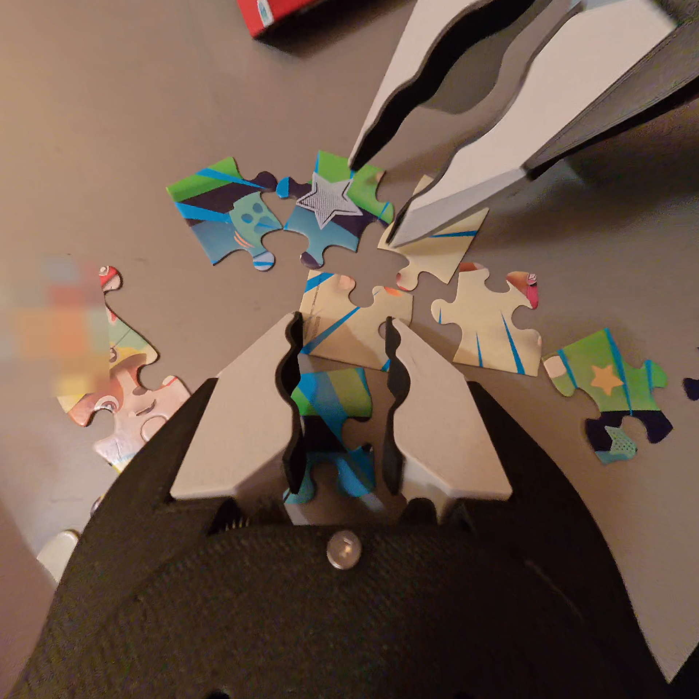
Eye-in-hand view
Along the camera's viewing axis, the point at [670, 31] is 7.6 cm out.
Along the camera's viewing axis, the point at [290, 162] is 17.7 cm out.
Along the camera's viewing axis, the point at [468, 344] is 15.6 cm out.
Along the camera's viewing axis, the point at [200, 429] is 7.6 cm out.
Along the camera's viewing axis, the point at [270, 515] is 6.0 cm out.
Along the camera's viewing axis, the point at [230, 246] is 16.3 cm out.
